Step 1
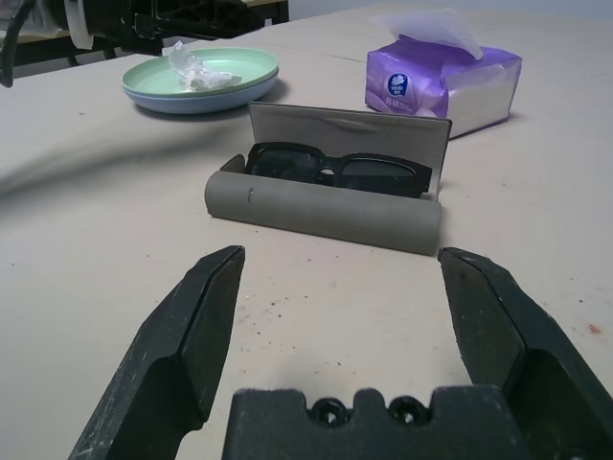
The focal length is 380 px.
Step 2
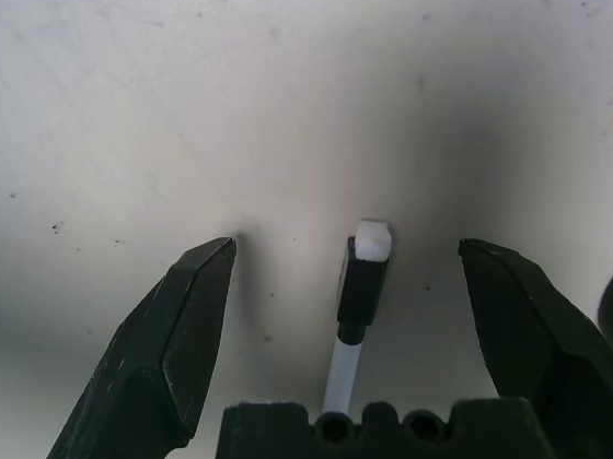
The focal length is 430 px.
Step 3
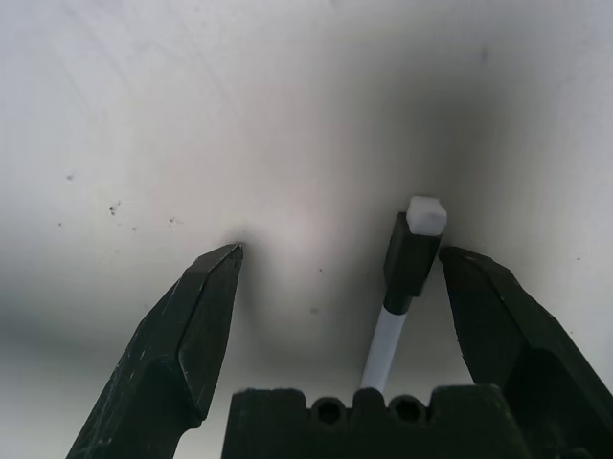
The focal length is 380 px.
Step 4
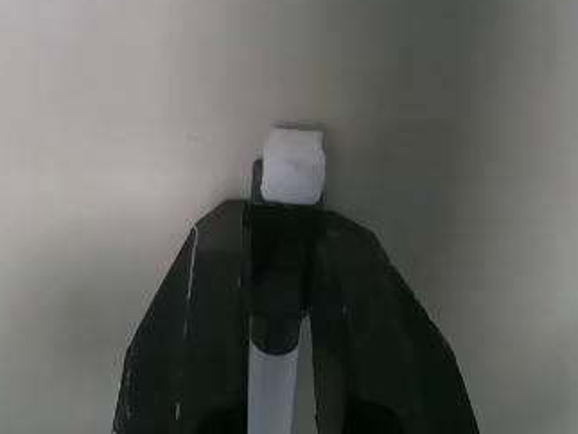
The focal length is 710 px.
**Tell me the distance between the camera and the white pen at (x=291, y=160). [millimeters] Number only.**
113

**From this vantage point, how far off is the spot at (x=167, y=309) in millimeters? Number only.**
96

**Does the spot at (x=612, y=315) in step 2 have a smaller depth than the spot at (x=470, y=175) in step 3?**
No.

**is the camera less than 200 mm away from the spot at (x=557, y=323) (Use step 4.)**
Yes.

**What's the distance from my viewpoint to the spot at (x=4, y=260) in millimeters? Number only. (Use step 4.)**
114

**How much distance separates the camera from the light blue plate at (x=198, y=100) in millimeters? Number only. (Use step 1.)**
388

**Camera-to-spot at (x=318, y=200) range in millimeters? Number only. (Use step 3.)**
105

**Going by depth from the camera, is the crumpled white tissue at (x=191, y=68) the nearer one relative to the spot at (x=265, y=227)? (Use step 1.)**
No.

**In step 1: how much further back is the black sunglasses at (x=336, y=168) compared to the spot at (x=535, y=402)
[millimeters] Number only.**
188

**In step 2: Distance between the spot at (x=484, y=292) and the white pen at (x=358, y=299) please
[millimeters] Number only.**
34

